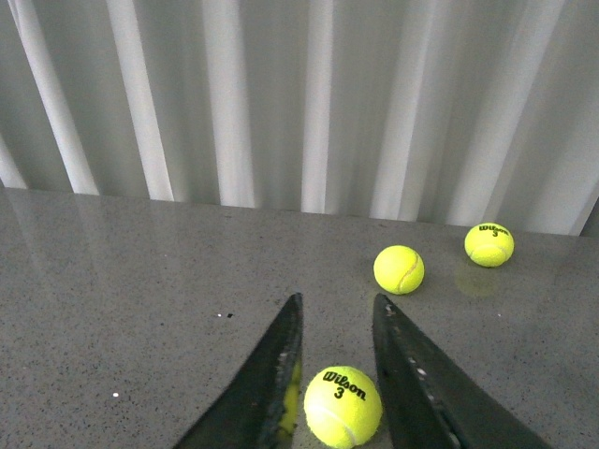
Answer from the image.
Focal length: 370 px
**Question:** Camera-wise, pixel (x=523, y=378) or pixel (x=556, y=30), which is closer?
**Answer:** Pixel (x=523, y=378) is the nearer one.

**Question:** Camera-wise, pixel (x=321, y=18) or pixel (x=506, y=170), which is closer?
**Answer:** Pixel (x=321, y=18) is the nearer one.

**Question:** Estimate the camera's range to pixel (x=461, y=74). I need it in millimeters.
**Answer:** Roughly 554 mm from the viewpoint.

